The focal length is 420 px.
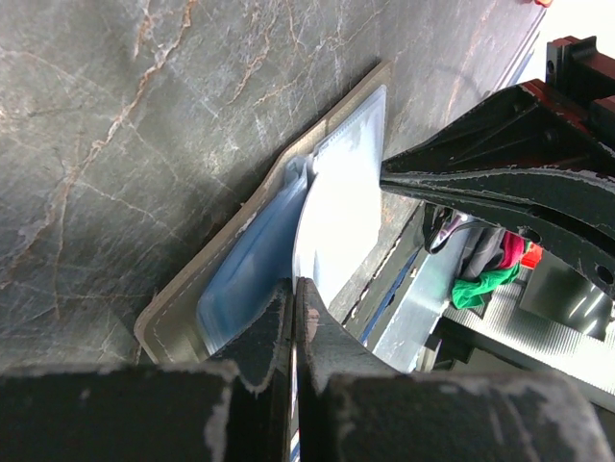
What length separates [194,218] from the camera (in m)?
0.122

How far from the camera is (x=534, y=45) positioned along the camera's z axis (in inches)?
24.10

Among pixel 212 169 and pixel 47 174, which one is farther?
pixel 212 169

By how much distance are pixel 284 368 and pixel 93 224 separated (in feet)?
0.184

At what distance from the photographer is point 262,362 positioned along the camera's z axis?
0.074 metres

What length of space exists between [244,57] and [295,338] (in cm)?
7.7

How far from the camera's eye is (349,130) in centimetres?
17.6

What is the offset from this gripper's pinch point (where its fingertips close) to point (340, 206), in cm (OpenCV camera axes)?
(2.0, -3.0, 4.1)

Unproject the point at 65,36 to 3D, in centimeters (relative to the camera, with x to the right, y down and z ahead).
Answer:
(-4.4, -3.5, 7.4)

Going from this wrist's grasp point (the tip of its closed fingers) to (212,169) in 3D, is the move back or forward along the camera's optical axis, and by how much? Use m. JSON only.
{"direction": "back", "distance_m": 0.028}

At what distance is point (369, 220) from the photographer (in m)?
0.226

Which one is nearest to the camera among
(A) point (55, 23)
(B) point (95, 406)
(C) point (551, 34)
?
(B) point (95, 406)

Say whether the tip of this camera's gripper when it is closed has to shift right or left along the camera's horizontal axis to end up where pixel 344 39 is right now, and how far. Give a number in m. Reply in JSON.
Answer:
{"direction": "right", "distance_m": 0.019}

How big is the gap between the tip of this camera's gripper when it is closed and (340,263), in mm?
64

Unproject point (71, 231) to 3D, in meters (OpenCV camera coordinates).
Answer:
(-0.051, 0.000, 0.089)

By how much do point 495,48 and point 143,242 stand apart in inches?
15.49

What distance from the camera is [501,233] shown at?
2.522 ft

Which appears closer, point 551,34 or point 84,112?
point 84,112

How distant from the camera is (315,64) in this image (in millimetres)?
146

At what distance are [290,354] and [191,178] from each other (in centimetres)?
5.7

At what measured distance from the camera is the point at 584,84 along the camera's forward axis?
182 mm

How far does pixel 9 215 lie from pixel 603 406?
441.3cm

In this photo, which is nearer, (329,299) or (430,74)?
(329,299)

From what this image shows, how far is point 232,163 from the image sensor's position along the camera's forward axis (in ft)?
0.416

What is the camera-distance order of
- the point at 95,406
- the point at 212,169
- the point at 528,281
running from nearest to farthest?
the point at 95,406 < the point at 212,169 < the point at 528,281

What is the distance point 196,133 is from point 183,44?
0.073ft

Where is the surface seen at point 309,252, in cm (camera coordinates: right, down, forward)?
(0.1, 0.9, 16.8)
